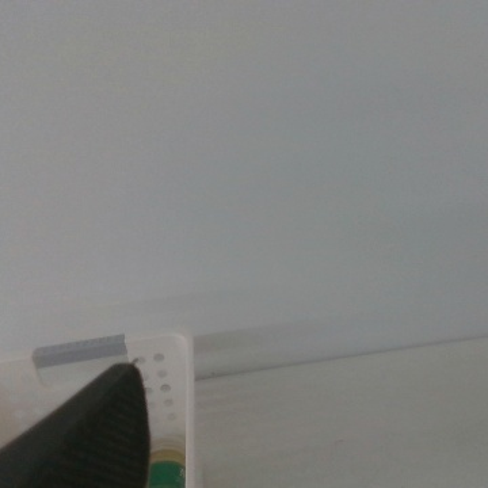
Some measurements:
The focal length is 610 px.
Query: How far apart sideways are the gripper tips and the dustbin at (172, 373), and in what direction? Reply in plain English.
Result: The left/right gap between the gripper fingers and the dustbin at (172, 373) measures 12.5 centimeters left.
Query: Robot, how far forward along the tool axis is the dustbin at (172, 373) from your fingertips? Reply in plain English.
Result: In the pointing direction, the distance still to close between the jaws and the dustbin at (172, 373) is 35.1 centimeters.
